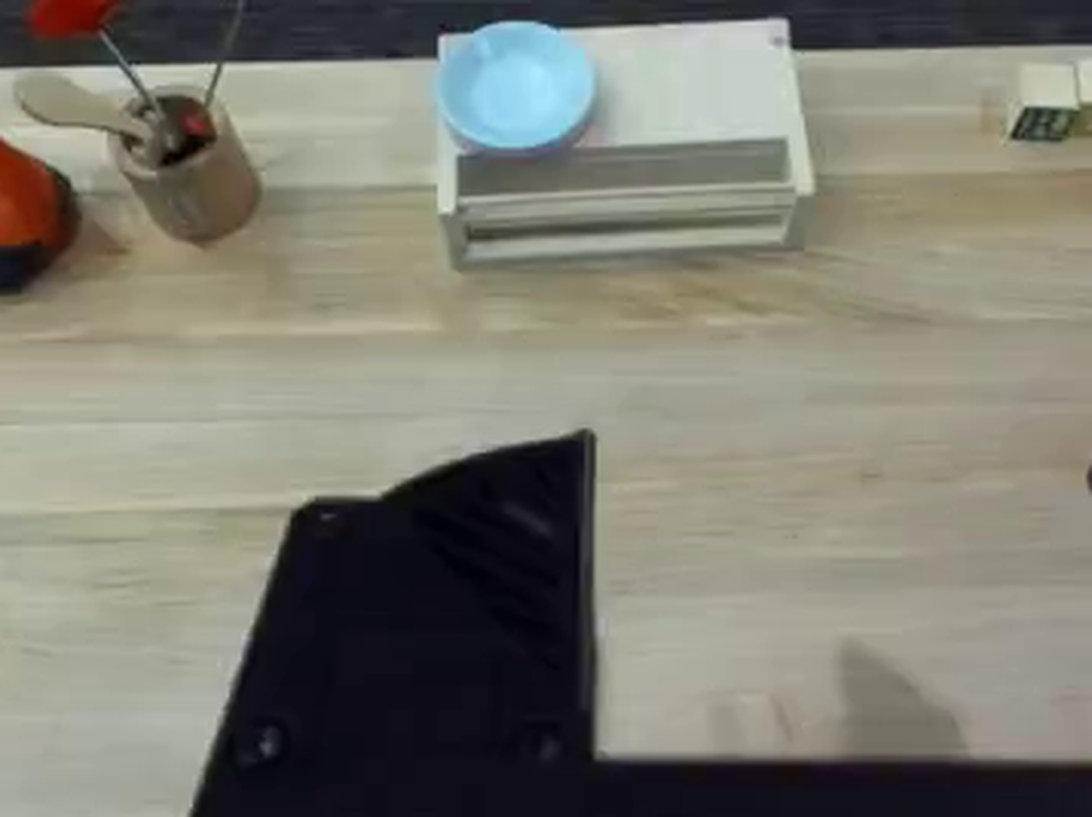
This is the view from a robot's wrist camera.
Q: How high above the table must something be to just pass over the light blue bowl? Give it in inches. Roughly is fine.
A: Approx. 3 inches
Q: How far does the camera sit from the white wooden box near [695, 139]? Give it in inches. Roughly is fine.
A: Approx. 22 inches
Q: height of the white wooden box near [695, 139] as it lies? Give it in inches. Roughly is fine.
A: Approx. 2 inches
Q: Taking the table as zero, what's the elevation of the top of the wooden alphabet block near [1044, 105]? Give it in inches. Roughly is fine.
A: Approx. 1 inch
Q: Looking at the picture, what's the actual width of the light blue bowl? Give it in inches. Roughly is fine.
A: Approx. 3 inches
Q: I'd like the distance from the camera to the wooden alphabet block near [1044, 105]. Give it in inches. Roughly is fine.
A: Approx. 24 inches
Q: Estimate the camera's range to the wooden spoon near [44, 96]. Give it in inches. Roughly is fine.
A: Approx. 21 inches
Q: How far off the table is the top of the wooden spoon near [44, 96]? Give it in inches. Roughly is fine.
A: Approx. 4 inches
